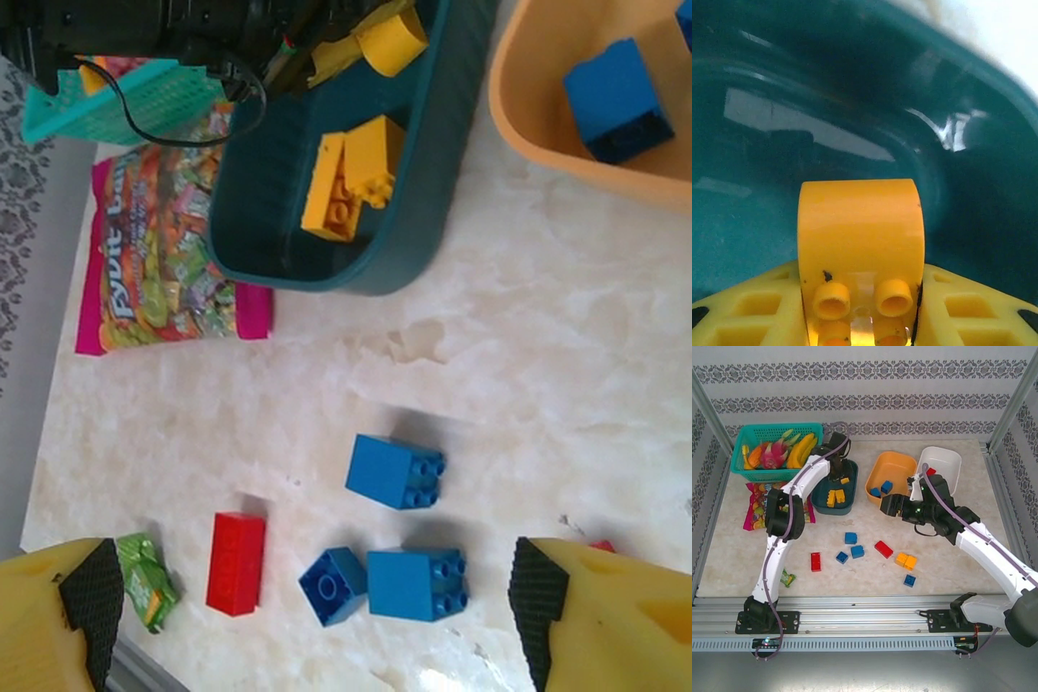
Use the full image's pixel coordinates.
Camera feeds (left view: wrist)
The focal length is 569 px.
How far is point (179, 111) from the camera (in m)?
0.477
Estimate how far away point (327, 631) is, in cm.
34.8
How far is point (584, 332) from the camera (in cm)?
27.4
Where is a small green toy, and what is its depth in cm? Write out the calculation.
Position in the image: (146, 581)
Endpoints: (125, 536), (164, 619)
Apparent size = √((164 − 125)² + (619 − 536)²) = 92 px
Actual size ≈ 7.5 cm
Distance = focal length × actual size / apparent size = 569 × 7.5 / 92 = 46.4 cm
